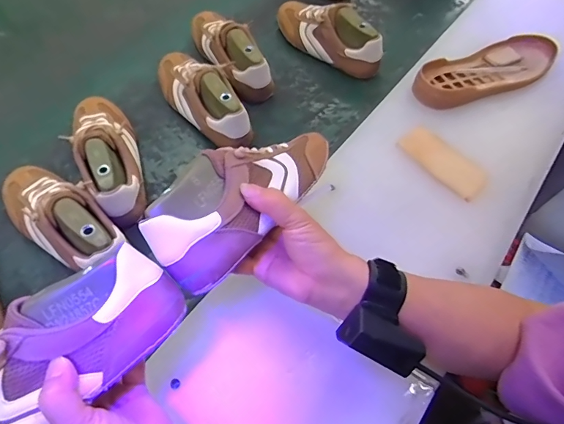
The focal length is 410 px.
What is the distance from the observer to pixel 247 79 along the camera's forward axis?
682 millimetres

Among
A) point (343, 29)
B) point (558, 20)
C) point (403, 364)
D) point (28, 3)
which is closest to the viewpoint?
point (403, 364)

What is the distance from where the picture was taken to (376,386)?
405mm

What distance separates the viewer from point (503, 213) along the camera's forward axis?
1.701 ft

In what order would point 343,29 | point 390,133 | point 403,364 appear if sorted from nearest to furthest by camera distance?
point 403,364 → point 390,133 → point 343,29

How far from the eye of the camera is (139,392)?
1.117 ft

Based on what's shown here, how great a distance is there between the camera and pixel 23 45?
0.77m

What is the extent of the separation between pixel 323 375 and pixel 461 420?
511 millimetres

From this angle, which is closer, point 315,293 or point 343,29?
point 315,293

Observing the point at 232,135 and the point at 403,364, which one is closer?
the point at 403,364

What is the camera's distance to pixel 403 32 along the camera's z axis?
0.81 meters

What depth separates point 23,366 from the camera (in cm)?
29.1

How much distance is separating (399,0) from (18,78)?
2.504ft

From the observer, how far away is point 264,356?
420mm

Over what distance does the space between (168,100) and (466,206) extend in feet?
1.62

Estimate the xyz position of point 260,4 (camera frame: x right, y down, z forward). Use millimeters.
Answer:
(-47, -452, 882)

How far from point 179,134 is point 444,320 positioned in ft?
1.59

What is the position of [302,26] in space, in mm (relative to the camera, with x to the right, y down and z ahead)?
(37, -344, 755)

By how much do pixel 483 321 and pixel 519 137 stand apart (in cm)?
33.3

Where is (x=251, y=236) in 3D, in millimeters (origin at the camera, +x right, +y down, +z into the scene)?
(-26, 21, 353)

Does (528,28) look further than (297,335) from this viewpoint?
Yes

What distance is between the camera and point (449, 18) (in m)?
0.84

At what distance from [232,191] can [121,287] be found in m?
0.12
